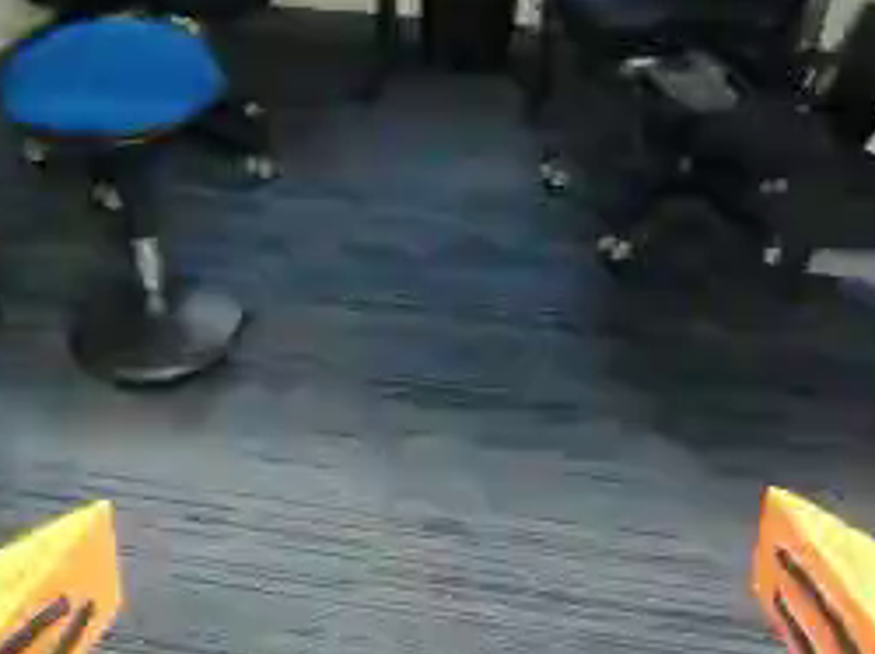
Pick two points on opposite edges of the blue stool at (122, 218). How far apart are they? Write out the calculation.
True size ≈ 59.7 cm
Opposite edges: (108, 18), (135, 384)
Size in the image = √((135 - 108)² + (384 - 18)²) = 367 px
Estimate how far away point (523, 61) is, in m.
2.903
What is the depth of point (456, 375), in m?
1.558
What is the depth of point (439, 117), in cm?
250.0
